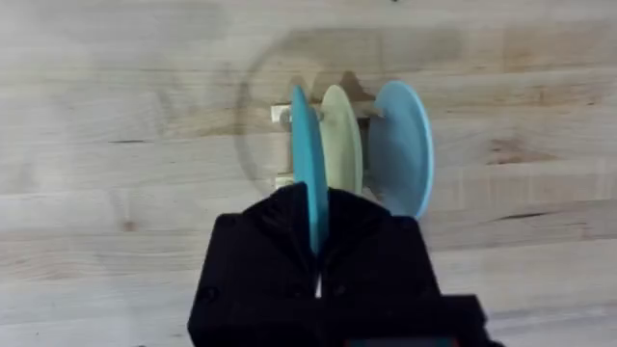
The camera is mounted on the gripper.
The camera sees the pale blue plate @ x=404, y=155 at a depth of 26.6 cm.
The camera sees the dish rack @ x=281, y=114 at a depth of 32.3 cm.
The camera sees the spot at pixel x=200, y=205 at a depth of 35.2 cm.
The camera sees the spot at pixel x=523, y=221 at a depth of 37.5 cm.
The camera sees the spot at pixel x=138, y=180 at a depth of 34.4 cm.
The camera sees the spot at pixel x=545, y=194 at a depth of 37.0 cm.
